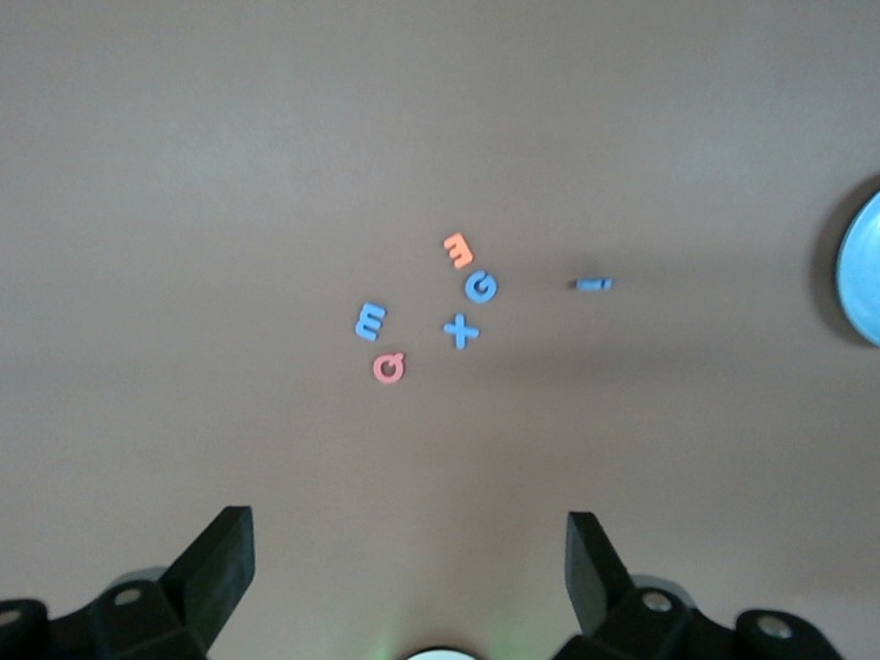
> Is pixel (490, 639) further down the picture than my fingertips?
Yes.
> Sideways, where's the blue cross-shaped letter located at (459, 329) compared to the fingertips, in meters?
It comes to 0.03 m to the right.
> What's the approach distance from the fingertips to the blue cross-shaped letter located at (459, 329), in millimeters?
Approximately 424 mm.
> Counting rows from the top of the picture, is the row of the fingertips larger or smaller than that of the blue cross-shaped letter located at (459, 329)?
The row number is larger for the fingertips.
